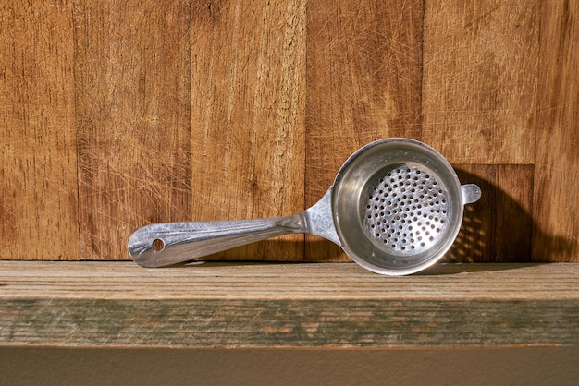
Measure the strainer handle at (203,237) for me, longest side. Round it.
Answer: 0.09 m
What's the distance to the strainer handle at (203,237) from the camera position? Round it.
Answer: 0.39 m
Estimate the physical length of the metal strainer at (353,215) from the picture. Round it.
Answer: 0.18 m
